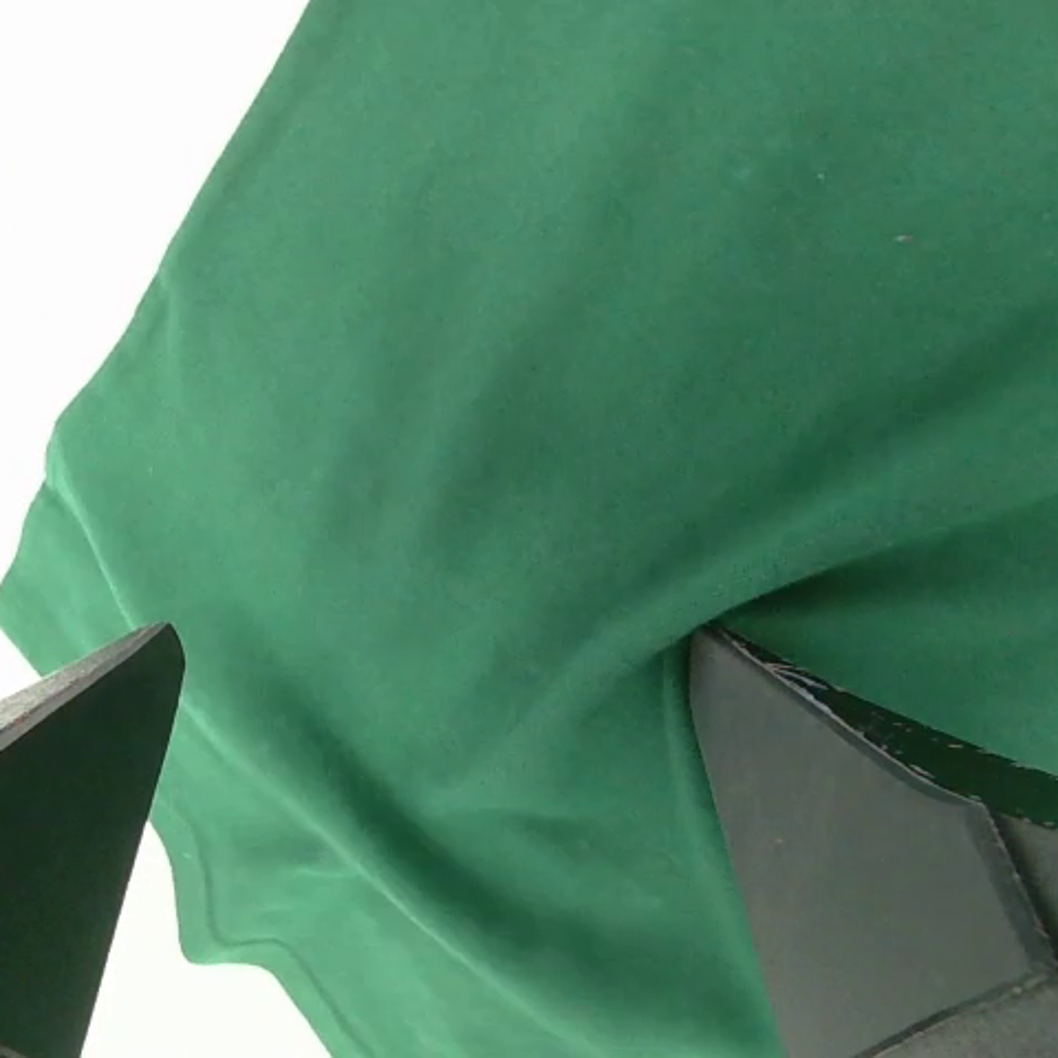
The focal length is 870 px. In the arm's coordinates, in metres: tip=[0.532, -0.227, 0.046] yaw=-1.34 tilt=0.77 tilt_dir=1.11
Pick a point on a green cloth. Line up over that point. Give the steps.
Green cloth: at (569, 331)
Spot straight below the gripper: (517, 582)
Gap right in the image: about 0.006 m
Gap up in the image: about 0.048 m
Image right, in the arm's axes = (cos(yaw), sin(yaw)) = (cos(-1.34), sin(-1.34)) = (0.229, -0.973)
Image up, in the arm's axes = (-sin(yaw), cos(yaw)) = (0.973, 0.229)
Move = gap right * image right + gap up * image up = 0.006 * (0.229, -0.973) + 0.048 * (0.973, 0.229) = (0.048, 0.005) m
New position = tip + move = (0.532, -0.227) + (0.048, 0.005) = (0.580, -0.222) m
Length of the move = sqrt(0.048^2 + 0.005^2) = 0.048 m
Lined up before the move (within 0.02 m)? 0.048 >= 0.02, so no
